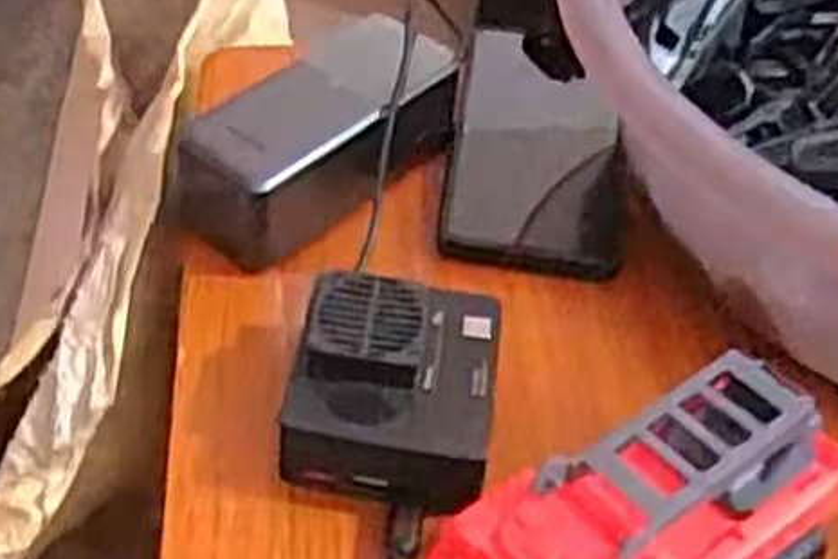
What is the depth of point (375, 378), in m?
0.433
